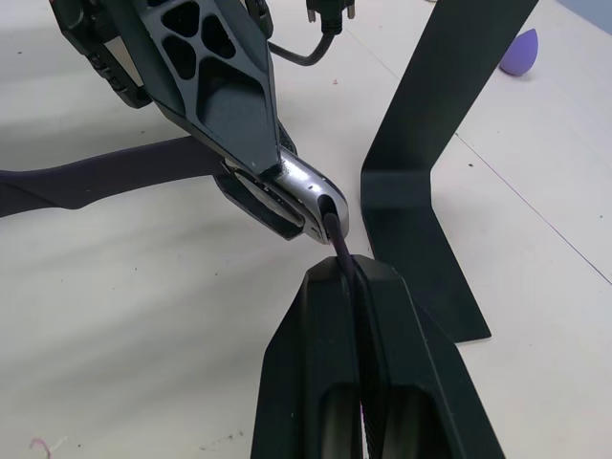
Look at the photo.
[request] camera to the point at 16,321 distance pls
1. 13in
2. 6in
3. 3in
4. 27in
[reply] 2
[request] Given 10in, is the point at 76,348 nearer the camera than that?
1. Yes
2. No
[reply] 1
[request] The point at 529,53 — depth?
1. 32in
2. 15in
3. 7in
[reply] 2
